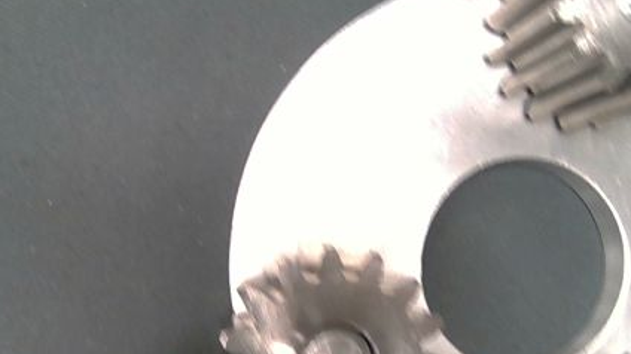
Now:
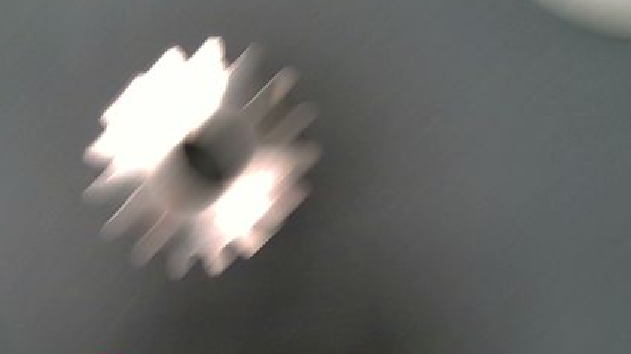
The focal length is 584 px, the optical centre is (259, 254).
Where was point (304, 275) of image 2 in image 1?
out of view
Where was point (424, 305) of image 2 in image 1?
out of view
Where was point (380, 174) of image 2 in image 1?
out of view
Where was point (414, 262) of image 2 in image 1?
out of view
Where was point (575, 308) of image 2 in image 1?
out of view
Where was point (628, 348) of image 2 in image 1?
out of view
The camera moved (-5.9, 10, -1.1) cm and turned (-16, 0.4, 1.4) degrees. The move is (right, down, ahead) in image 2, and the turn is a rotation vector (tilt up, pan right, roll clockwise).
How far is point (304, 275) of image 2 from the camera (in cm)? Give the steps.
Match in image 1: out of view, so can't triangulate
Depth by eye ~ 18.1 cm
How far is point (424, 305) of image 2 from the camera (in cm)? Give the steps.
Match in image 1: out of view, so can't triangulate
Depth by eye ~ 18.9 cm
